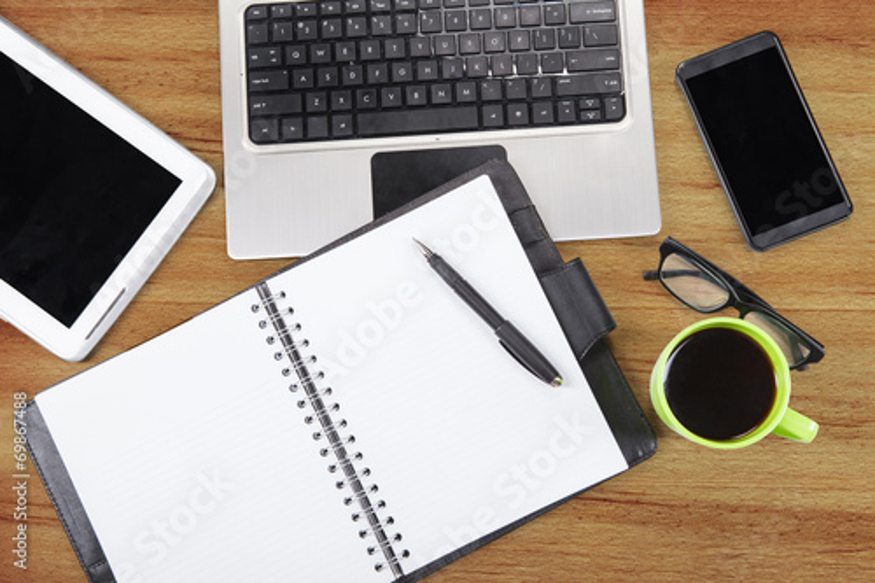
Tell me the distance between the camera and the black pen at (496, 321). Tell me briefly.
The black pen at (496, 321) sits 84.1 centimetres from the camera.

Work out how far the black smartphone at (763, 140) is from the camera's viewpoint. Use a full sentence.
Measured from the camera, the black smartphone at (763, 140) is 86.4 centimetres away.

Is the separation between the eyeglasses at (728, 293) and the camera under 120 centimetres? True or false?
True.

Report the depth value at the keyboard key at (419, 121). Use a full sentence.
The keyboard key at (419, 121) appears at a camera distance of 87.1 centimetres.

